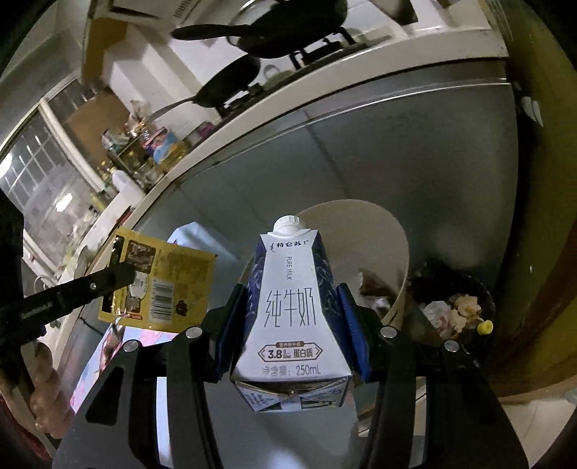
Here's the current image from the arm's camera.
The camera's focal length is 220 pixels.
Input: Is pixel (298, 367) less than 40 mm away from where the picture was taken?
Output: Nope.
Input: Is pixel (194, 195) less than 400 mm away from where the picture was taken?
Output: Nope.
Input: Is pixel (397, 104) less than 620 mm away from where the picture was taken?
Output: Yep.
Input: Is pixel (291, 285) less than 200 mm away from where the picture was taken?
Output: Yep.
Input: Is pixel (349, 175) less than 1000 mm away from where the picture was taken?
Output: Yep.
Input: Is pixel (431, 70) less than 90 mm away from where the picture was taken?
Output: Nope.
